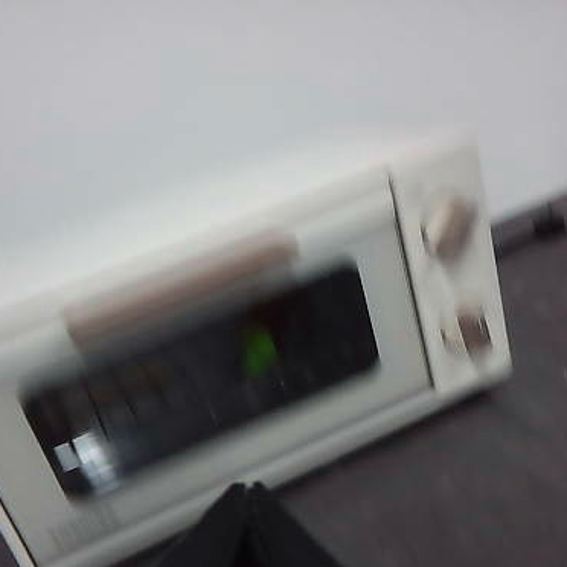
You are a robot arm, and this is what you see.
State the distance between the gripper fingertips and the oven at <221, 343>. Give it in mm.

Distance is 304 millimetres.

